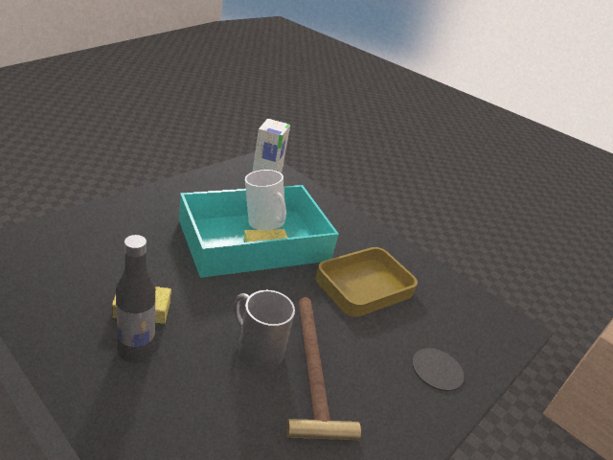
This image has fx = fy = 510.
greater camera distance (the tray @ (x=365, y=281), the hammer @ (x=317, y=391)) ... The tray.
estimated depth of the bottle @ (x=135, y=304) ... 74.9 cm.
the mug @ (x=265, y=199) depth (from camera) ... 109.4 cm.
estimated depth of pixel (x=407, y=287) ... 107.1 cm.
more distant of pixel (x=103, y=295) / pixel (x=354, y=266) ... Pixel (x=354, y=266).
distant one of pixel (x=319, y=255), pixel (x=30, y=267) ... Pixel (x=319, y=255).
